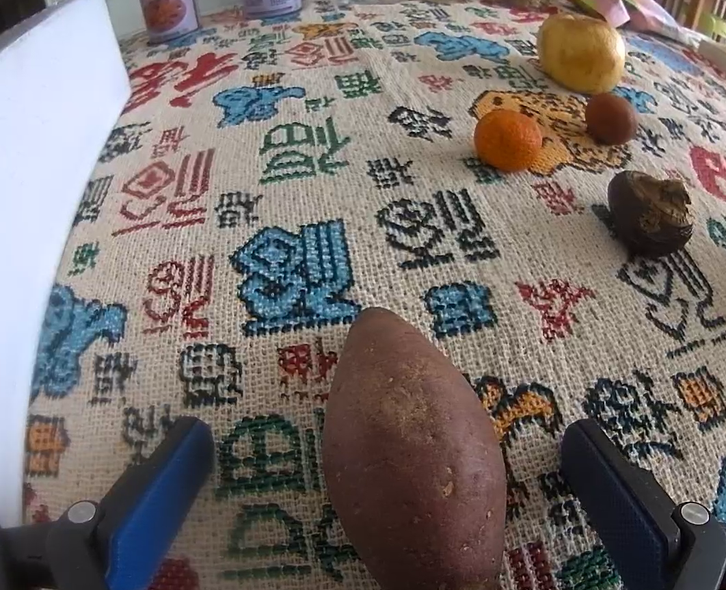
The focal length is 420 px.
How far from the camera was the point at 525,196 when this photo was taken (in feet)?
0.558

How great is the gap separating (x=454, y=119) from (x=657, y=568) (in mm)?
218

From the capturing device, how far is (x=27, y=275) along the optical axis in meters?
0.135

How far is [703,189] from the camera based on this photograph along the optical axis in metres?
0.178

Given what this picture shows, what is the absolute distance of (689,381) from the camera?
11.2cm

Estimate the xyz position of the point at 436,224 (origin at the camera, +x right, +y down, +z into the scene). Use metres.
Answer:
(0.029, -0.028, 0.162)

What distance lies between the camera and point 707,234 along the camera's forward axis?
155 millimetres

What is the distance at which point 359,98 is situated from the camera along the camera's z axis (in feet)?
0.765

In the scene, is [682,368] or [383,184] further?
[383,184]

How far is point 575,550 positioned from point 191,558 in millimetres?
104

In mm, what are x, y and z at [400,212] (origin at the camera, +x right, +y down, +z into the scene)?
(15, -33, 168)

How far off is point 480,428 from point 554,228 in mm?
106

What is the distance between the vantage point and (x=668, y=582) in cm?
4.5

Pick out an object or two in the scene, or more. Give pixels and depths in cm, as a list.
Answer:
- sweet potato [413,466]: 7.5 cm

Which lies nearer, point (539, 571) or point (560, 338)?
point (539, 571)

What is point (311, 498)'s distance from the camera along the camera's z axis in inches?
4.05

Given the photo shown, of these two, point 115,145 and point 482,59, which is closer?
point 115,145

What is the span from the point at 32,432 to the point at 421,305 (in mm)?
151
